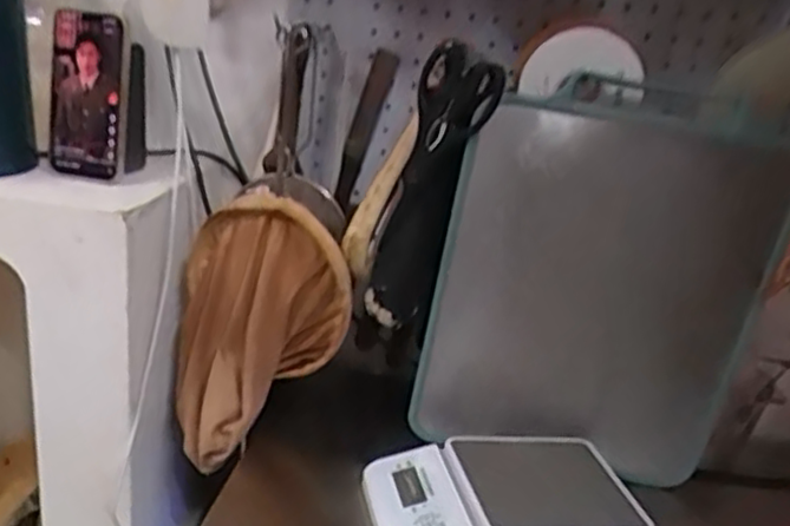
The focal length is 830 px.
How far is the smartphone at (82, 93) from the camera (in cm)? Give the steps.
Edges: (90, 12), (82, 177)
Real size parallel to the image plane ≈ 16.5 cm
Apparent size = √((90 − 82)² + (177 − 12)²) = 165 px
Distance = focal length × real size ÷ apparent size = 830 × 16.5 ÷ 165 = 83.0 cm
